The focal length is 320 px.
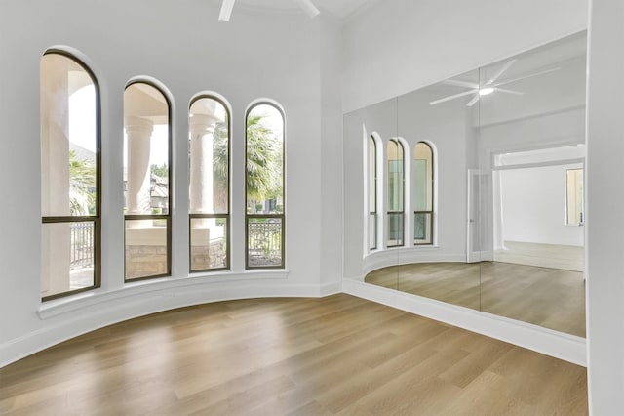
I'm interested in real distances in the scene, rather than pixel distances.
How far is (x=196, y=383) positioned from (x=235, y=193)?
2.51m

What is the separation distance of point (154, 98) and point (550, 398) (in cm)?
479

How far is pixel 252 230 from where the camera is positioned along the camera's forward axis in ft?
14.7

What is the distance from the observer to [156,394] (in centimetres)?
214

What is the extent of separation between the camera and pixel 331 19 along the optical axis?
4.59 m

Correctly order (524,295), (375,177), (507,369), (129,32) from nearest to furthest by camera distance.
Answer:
1. (507,369)
2. (524,295)
3. (129,32)
4. (375,177)

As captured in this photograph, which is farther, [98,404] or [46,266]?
[46,266]

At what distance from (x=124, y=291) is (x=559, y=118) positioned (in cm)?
465

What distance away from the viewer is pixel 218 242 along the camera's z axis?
4352 millimetres

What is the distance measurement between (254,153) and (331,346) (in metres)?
2.83

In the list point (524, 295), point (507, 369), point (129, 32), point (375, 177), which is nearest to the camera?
point (507, 369)

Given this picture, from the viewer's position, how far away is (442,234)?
144 inches

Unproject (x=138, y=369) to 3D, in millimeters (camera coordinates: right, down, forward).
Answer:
(-1349, 1258, 2461)

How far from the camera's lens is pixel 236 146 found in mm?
4328

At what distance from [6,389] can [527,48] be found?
16.2 ft

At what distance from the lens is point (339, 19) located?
15.3ft

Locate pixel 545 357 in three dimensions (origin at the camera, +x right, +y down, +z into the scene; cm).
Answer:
(197, 126, 266)

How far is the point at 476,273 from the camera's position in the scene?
3.29m

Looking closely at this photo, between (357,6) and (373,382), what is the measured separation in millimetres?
4553

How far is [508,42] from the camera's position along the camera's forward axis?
117 inches

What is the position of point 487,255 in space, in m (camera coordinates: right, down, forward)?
(1.81, 0.49, 3.25)

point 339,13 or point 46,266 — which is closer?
point 46,266

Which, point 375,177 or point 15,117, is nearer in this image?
point 15,117
